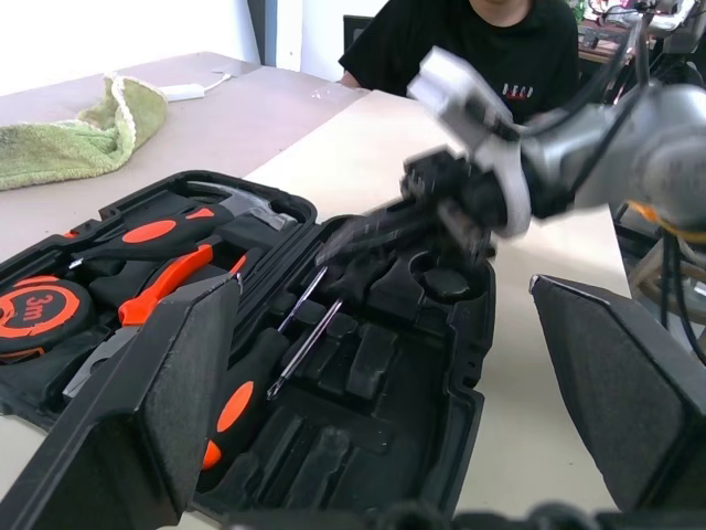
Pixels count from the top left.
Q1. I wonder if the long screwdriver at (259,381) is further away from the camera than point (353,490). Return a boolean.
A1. true

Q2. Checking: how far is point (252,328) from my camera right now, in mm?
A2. Point (252,328) sits about 249 mm away.

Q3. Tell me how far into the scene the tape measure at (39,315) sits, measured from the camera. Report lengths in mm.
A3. Maybe 232 mm.

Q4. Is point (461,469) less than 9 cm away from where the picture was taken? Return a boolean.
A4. false

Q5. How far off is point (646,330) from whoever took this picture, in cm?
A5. Its depth is about 7.0 cm.

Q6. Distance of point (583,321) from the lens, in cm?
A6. Roughly 8.2 cm.

